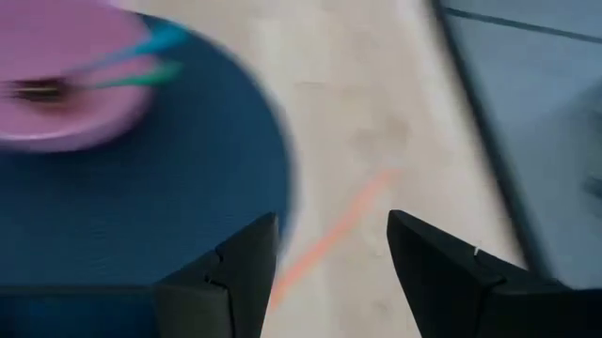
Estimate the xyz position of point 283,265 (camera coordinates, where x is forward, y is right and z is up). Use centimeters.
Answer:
(29.2, -1.8, -9.1)

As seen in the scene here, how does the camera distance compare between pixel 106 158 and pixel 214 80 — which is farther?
pixel 214 80

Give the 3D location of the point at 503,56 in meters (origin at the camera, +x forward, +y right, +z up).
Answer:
(2.114, 1.420, 0.806)

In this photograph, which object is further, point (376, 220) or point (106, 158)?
point (376, 220)

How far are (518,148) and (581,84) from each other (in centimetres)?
104.1

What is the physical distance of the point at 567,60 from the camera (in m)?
2.306

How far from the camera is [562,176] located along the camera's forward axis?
5.841ft

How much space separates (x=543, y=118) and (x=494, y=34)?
2.378 ft

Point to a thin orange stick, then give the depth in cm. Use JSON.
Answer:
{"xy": [328, 238], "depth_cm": 31.4}

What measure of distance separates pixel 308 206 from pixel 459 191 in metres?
0.203

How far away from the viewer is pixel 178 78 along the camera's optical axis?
1.103 feet

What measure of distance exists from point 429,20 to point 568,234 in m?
1.740

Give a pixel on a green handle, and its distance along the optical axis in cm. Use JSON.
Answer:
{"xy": [141, 77], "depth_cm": 24.1}

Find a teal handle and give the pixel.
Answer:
(154, 42)

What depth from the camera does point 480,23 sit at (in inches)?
86.87

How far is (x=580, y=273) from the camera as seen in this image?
152.1cm

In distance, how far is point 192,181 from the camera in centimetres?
29.7

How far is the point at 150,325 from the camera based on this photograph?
3.5cm

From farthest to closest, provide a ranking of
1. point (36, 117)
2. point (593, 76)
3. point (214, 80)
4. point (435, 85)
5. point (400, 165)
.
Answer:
1. point (593, 76)
2. point (435, 85)
3. point (400, 165)
4. point (214, 80)
5. point (36, 117)

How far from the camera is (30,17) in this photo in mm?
259
